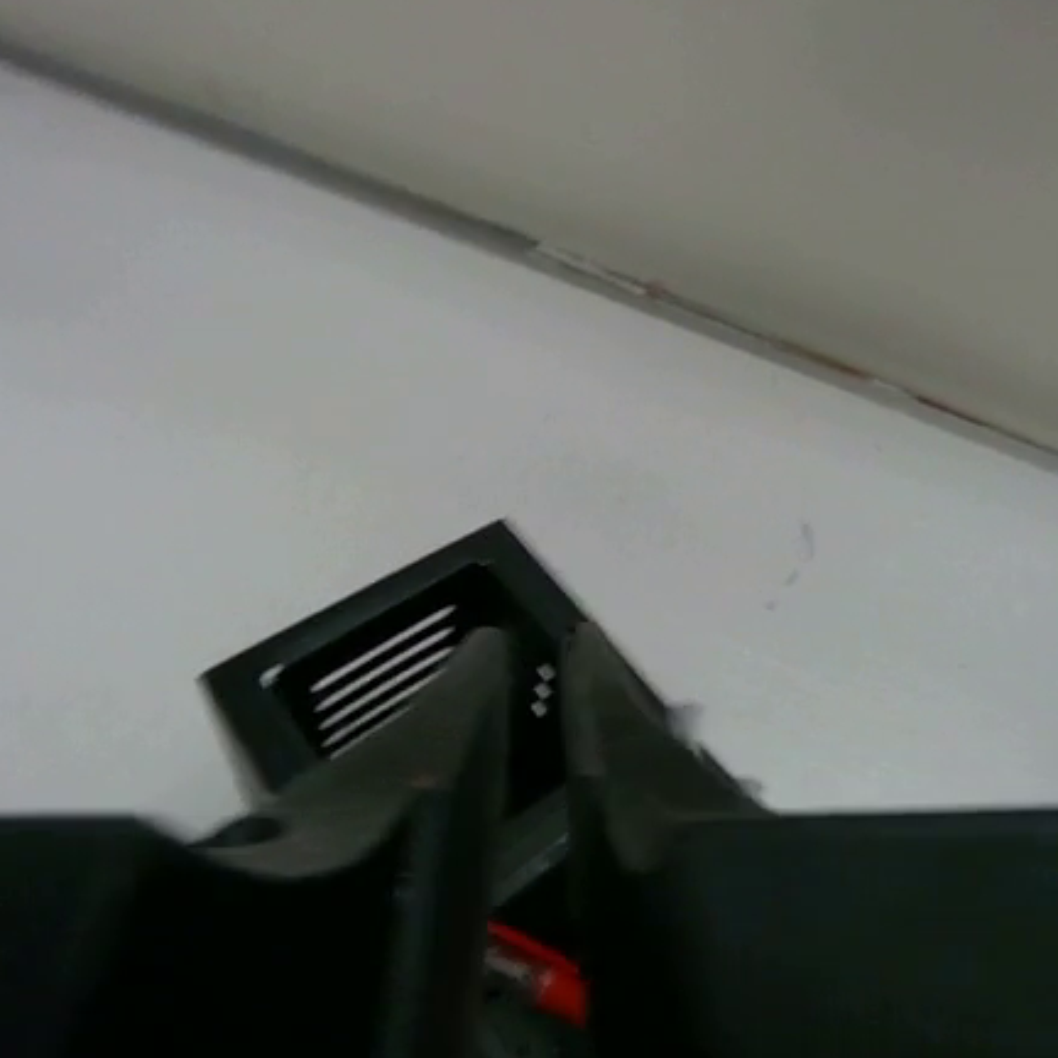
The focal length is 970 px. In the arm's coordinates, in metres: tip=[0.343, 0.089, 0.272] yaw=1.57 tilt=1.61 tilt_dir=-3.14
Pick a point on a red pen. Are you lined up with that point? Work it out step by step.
Red pen: pixel (530, 975)
Where the gripper would land if it went straight down: (478, 1049)
Offset right in the picture ≈ 0.009 m
Offset up in the picture ≈ -0.010 m, after correcting for the viewing angle (in raw pixels, the point is above the landing spot)
Picture right, in the arm's axes = (cos(yaw), sin(yaw)) = (cos(1.57), sin(1.57)) = (0.001, 1.000)
Picture up, in the arm's axes = (-sin(yaw), cos(yaw)) = (-1.000, 0.001)
Move = offset right * picture right + offset up * picture up = 0.009 * (0.001, 1.000) + (-0.010) * (-1.000, 0.001) = (0.010, 0.009) m
Target = tip + move = (0.343, 0.089) + (0.010, 0.009) = (0.353, 0.098) m
Length of the move = sqrt(0.010^2 + 0.009^2) = 0.013 m
Lined up (within 0.02 m)? 0.013 < 0.02, so yes
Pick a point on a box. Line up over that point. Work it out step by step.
Box: pixel (537, 662)
Where the gripper would land if it went straight down: (478, 1049)
Offset right in the picture ≈ 0.009 m
Offset up in the picture ≈ 0.078 m
Picture right, in the arm's axes = (cos(yaw), sin(yaw)) = (cos(1.57), sin(1.57)) = (0.001, 1.000)
Picture up, in the arm's axes = (-sin(yaw), cos(yaw)) = (-1.000, 0.001)
Move = offset right * picture right + offset up * picture up = 0.009 * (0.001, 1.000) + 0.078 * (-1.000, 0.001) = (-0.078, 0.009) m
Target = tip + move = (0.343, 0.089) + (-0.078, 0.009) = (0.265, 0.098) m
Length of the move = sqrt((-0.078)^2 + 0.009^2) = 0.079 m
Lined up already (within 0.02 m)? 0.079 >= 0.02, so no
